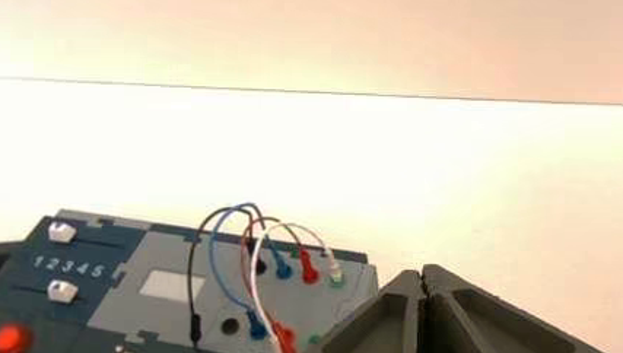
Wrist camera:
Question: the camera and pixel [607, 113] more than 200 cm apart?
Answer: nope

